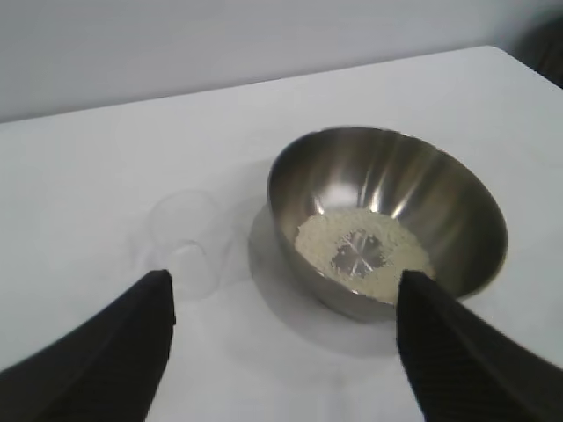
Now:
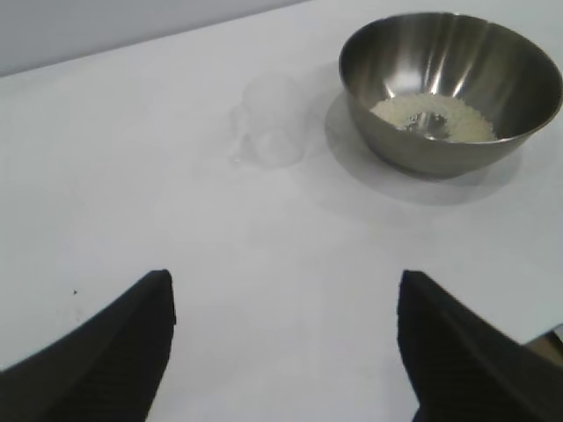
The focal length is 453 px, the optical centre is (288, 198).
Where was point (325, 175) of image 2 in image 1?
[242, 311]
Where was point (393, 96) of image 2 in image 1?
[324, 212]
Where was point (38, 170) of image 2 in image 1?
out of view
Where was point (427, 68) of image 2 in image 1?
[365, 183]
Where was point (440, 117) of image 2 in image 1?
[374, 239]
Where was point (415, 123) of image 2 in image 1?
[348, 245]
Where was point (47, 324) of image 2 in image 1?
out of view
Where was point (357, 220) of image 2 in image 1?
[275, 375]
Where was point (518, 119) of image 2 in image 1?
[456, 256]
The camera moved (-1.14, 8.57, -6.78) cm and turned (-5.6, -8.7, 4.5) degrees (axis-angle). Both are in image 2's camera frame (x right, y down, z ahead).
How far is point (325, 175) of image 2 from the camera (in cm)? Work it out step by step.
Match in image 1: (242, 311)
Lens distortion: small
With the camera's turn undone = (242, 311) rotated by (5.6, 8.7, -4.5) degrees = (318, 265)
Shift in y = 265 - 175 = 90 px
Pixels from centre = 265 - 198 = 67 px
Depth = (focal length × move down - pixels from centre × move ahead) / shift = (453 × 8.57 - 67 × (-6.78)) / 90 = (3882.21 - (-454.26)) / 90 = 4336.47 / 90 = 48.2 cm
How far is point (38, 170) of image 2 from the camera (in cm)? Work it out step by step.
Match in image 1: out of view, so can't triangulate
Depth by eye ≈ 48.7 cm
